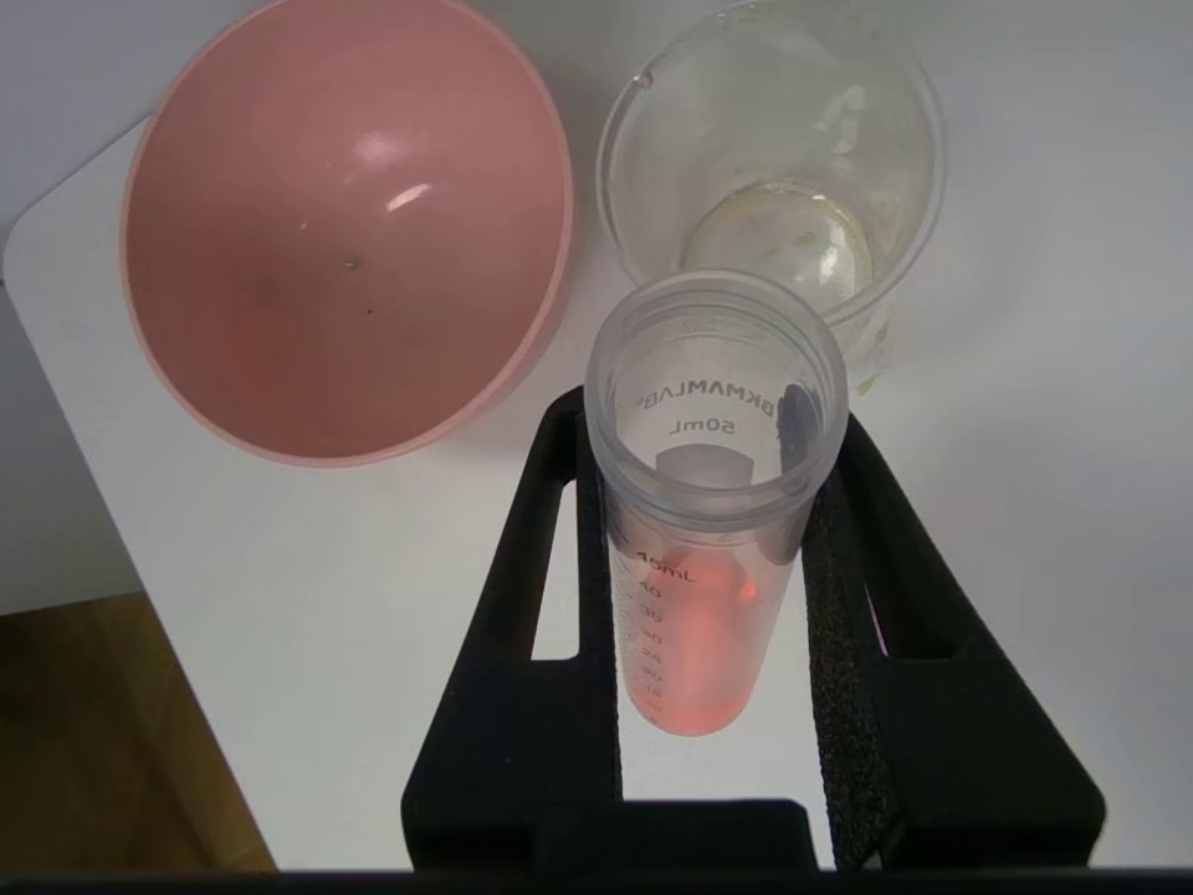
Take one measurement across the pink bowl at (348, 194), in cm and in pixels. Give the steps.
Physical span ~ 14.4 cm
Opposite edges: (124, 232), (571, 232)
Span in the image = 571 - 124 = 447 px
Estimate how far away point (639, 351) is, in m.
0.112
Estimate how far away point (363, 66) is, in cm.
26.9
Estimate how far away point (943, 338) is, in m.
0.278
